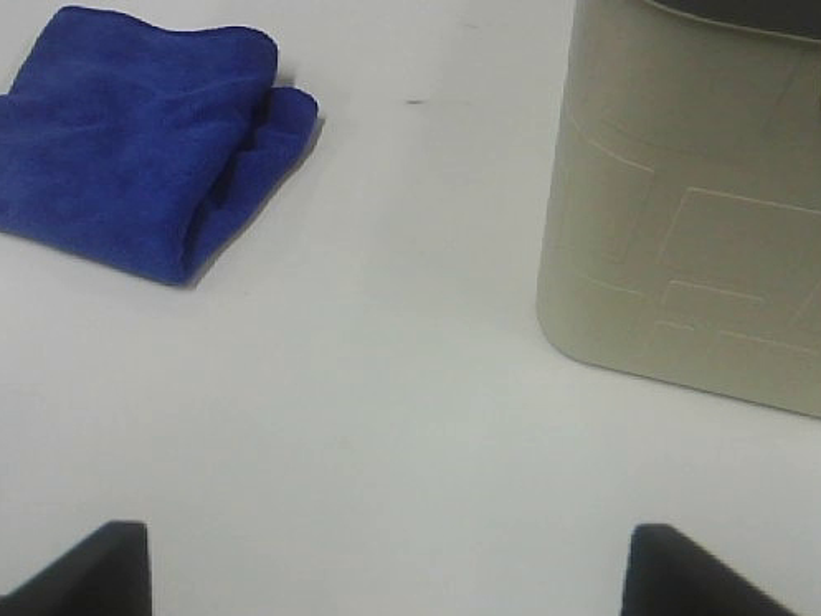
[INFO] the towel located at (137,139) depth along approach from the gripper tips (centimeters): 36.2
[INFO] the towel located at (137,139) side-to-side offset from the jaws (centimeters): left 12.8
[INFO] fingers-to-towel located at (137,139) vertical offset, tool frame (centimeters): up 2.8
